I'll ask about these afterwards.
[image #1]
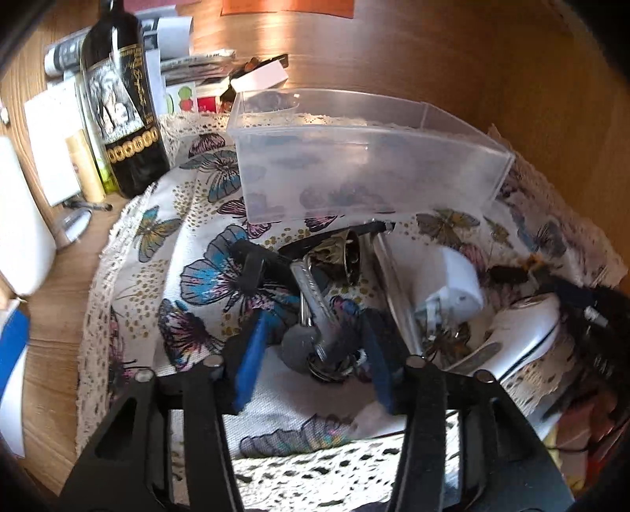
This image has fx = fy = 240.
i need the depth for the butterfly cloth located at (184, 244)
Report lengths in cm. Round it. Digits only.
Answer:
15
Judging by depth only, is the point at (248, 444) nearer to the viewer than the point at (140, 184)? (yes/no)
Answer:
yes
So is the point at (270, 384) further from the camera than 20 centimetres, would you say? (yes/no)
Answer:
no
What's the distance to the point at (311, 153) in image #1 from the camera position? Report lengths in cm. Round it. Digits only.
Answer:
14
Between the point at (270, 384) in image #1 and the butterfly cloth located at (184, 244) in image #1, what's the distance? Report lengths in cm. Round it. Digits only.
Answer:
11
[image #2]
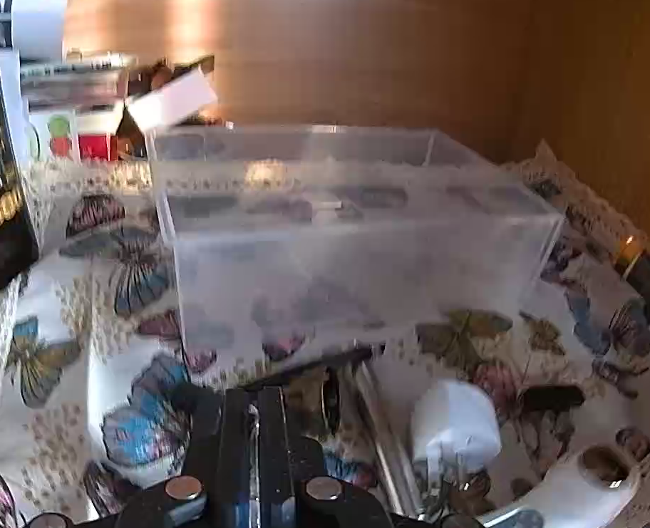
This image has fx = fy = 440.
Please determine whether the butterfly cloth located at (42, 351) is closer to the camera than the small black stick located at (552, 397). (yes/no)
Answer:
yes
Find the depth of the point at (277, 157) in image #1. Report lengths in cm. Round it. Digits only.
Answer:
14
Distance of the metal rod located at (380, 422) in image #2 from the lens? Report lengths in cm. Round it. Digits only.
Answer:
20
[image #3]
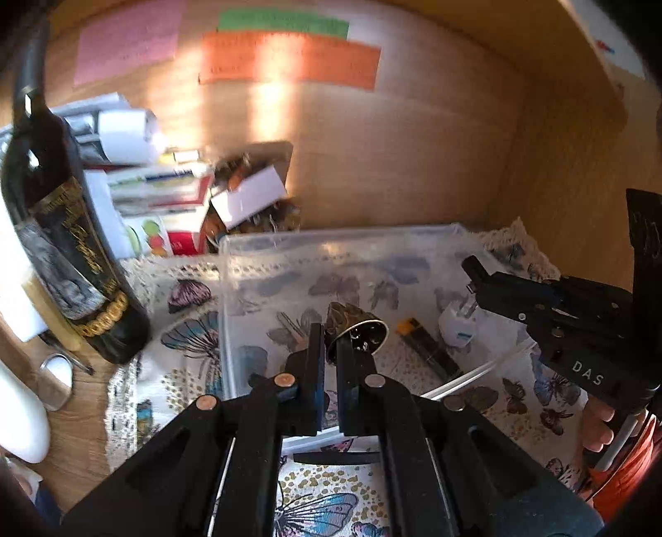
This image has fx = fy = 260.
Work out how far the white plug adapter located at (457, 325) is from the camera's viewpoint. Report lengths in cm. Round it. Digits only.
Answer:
22
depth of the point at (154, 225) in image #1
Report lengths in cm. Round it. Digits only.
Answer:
17
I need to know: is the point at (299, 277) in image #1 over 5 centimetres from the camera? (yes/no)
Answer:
yes
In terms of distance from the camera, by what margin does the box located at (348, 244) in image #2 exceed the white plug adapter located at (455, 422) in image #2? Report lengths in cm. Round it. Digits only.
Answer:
4
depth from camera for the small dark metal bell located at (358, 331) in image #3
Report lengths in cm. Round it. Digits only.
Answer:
12
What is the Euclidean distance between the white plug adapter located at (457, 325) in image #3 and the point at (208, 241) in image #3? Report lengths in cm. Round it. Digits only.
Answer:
26
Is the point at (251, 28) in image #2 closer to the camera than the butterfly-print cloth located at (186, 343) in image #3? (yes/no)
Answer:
no
